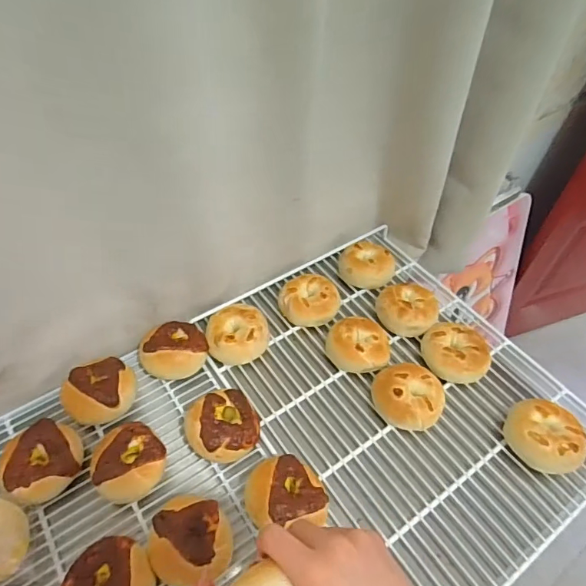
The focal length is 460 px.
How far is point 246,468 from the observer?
25.91 inches

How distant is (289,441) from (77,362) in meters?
0.348

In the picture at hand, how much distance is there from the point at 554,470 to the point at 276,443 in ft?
1.317

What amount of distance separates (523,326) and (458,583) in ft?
4.957

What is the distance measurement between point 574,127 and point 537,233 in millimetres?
288

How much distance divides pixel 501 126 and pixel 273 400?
1.967 ft

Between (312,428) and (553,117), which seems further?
(553,117)

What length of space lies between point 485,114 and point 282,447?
64.4cm

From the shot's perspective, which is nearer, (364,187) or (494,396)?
(494,396)

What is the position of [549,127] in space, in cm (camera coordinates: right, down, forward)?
(63.5, -40.9, 115.5)

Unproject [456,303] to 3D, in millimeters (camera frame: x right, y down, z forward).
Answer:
(309, 21, 870)

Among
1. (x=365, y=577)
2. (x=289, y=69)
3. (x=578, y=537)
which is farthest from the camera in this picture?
(x=578, y=537)

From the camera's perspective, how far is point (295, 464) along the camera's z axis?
0.627m

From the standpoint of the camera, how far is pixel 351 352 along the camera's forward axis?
2.465 feet

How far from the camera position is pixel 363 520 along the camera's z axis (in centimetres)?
63.4

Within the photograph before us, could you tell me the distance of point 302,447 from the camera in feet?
2.272

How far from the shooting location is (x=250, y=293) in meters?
0.870

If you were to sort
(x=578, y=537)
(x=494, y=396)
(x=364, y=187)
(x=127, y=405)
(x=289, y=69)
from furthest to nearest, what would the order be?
(x=578, y=537) → (x=364, y=187) → (x=494, y=396) → (x=127, y=405) → (x=289, y=69)

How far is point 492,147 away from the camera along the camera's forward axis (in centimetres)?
81.2

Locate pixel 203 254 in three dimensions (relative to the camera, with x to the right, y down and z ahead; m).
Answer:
(-0.142, -0.060, 0.717)

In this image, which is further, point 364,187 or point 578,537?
point 578,537

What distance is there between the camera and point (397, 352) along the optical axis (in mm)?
816

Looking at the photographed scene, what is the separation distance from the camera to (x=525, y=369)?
0.797 metres
